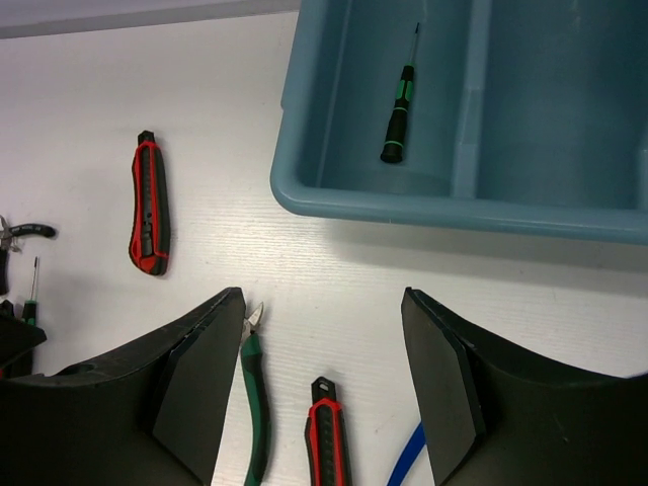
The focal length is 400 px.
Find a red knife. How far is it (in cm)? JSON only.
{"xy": [329, 435], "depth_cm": 30.8}
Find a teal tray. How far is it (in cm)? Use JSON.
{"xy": [405, 203], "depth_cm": 25.8}
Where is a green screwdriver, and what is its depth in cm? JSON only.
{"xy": [398, 106], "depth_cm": 35.0}
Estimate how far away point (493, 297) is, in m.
0.32
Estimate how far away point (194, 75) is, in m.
0.45
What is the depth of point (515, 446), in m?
0.06
